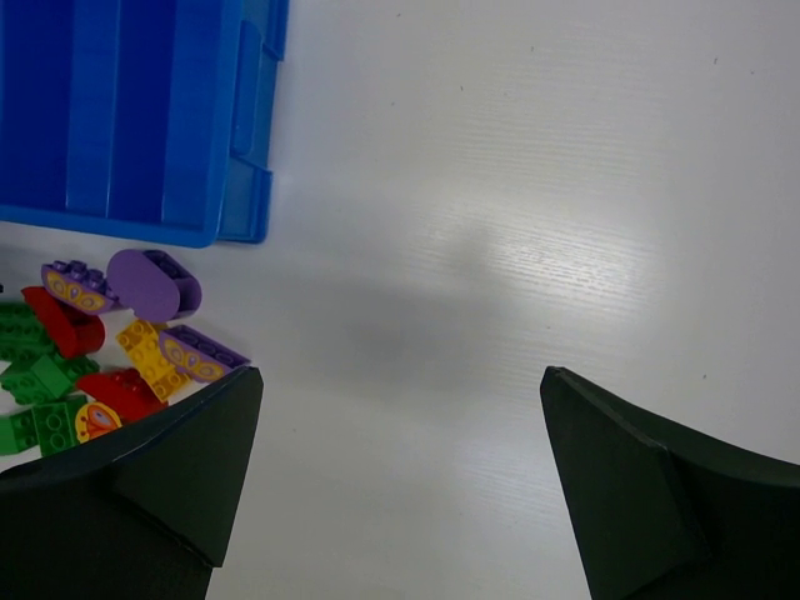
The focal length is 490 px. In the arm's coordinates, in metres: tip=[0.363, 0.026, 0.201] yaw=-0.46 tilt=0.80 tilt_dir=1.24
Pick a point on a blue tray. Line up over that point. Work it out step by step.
Blue tray: at (138, 100)
Going straight down, the gripper lands at: (443, 317)
Error right in the picture ≈ -0.207 m
Error up in the picture ≈ 0.153 m
Picture right, in the arm's axes = (cos(yaw), sin(yaw)) = (cos(-0.46), sin(-0.46)) = (0.896, -0.444)
Picture up, in the arm's axes = (-sin(yaw), cos(yaw)) = (0.444, 0.896)
Move = error right × picture right + error up × picture up = -0.207 × (0.896, -0.444) + 0.153 × (0.444, 0.896) = (-0.118, 0.229) m
Target = tip + move = (0.363, 0.026) + (-0.118, 0.229) = (0.245, 0.255) m
Length of the move = √((-0.118)² + 0.229²) = 0.258 m
Lined up before the move (within 0.02 m)? 0.258 ≥ 0.02, so no
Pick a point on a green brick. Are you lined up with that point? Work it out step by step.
Green brick: at (18, 430)
Going straight down, the gripper lands at: (443, 317)
Error right in the picture ≈ -0.338 m
Error up in the picture ≈ -0.089 m
Picture right, in the arm's axes = (cos(yaw), sin(yaw)) = (cos(-0.46), sin(-0.46)) = (0.896, -0.444)
Picture up, in the arm's axes = (-sin(yaw), cos(yaw)) = (0.444, 0.896)
Move = error right × picture right + error up × picture up = -0.338 × (0.896, -0.444) + (-0.089) × (0.444, 0.896) = (-0.342, 0.070) m
Target = tip + move = (0.363, 0.026) + (-0.342, 0.070) = (0.021, 0.096) m
Length of the move = √((-0.342)² + 0.070²) = 0.349 m
Lined up (within 0.02 m)? 0.349 ≥ 0.02, so no
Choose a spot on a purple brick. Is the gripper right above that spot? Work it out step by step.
Purple brick: at (195, 355)
Going straight down, the gripper lands at: (443, 317)
Error right in the picture ≈ -0.178 m
Error up in the picture ≈ -0.026 m
Picture right, in the arm's axes = (cos(yaw), sin(yaw)) = (cos(-0.46), sin(-0.46)) = (0.896, -0.444)
Picture up, in the arm's axes = (-sin(yaw), cos(yaw)) = (0.444, 0.896)
Move = error right × picture right + error up × picture up = -0.178 × (0.896, -0.444) + (-0.026) × (0.444, 0.896) = (-0.171, 0.056) m
Target = tip + move = (0.363, 0.026) + (-0.171, 0.056) = (0.192, 0.082) m
Length of the move = √((-0.171)² + 0.056²) = 0.180 m
Lined up (within 0.02 m)? 0.180 ≥ 0.02, so no
